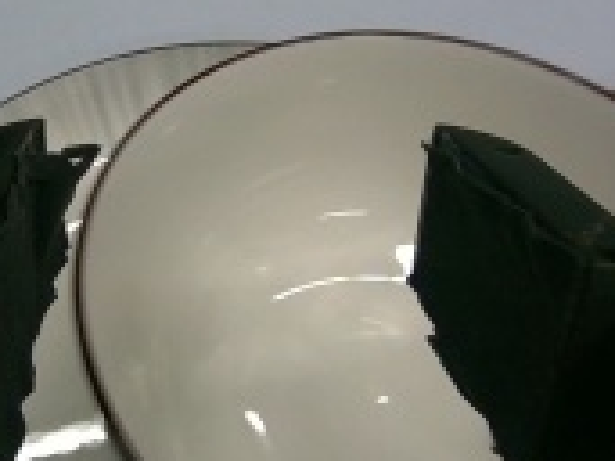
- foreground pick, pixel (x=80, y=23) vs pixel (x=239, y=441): pixel (x=239, y=441)
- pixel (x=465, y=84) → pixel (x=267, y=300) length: 72 mm
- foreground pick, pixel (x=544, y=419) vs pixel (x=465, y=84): pixel (x=544, y=419)
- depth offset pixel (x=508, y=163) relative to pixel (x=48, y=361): -87 mm
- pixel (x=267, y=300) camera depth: 199 mm
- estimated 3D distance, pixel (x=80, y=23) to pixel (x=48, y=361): 127 mm
